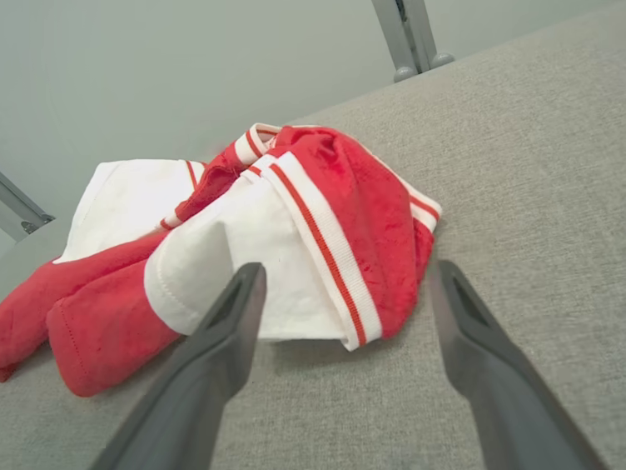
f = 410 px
1. whats closer to the camera the garment at [300, 257] or the spot at pixel [161, 133]
Tell me briefly.
The garment at [300, 257], I think.
2. whats closer to the camera the spot at pixel [85, 345] or the spot at pixel [155, 181]
Tell me briefly.
It's the spot at pixel [85, 345].
3. How far from the camera would you say the spot at pixel [450, 107] is? Tell me briefly.
About 0.307 metres from the camera.
4. What's the camera depth reading for the spot at pixel [368, 2]? Tell me briefly.
The depth is 0.676 metres.
5. What depth would a depth sensor at the camera report for the spot at pixel [620, 417]? Tell me briefly.
Maybe 0.130 metres.
6. Taking depth into account, what's the distance between the garment at [300, 257] and the spot at pixel [450, 107]? Tell me briefly.
Looks like 0.195 metres.
7. What distance separates the spot at pixel [424, 143] from the camera? Tell me briefly.
Estimated at 0.281 metres.
8. Tell me how far it is between the spot at pixel [368, 2] and the spot at pixel [424, 143]. Tell me briefly.
Roughly 0.509 metres.
